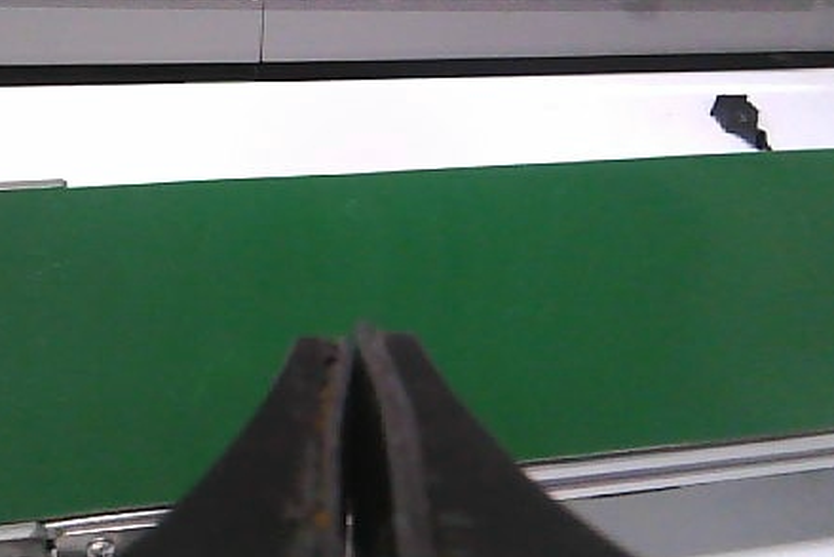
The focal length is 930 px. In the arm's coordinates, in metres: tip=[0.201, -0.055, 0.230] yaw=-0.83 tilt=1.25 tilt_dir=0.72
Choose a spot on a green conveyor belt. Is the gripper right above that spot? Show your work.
Green conveyor belt: at (48, 352)
Where the gripper would land: below the picture
Error right in the picture ~ -0.086 m
Error up in the picture ~ 0.143 m
Picture right, in the arm's axes = (cos(yaw), sin(yaw)) = (cos(-0.83), sin(-0.83)) = (0.675, -0.738)
Picture up, in the arm's axes = (-sin(yaw), cos(yaw)) = (0.738, 0.675)
Move = error right * picture right + error up * picture up = -0.086 * (0.675, -0.738) + 0.143 * (0.738, 0.675) = (0.047, 0.160) m
Target = tip + move = (0.201, -0.055) + (0.047, 0.160) = (0.248, 0.105) m
Distance to move = sqrt(0.047**2 + 0.160**2) = 0.167 m
Lined up (within 0.02 m)? 0.167 >= 0.02, so no
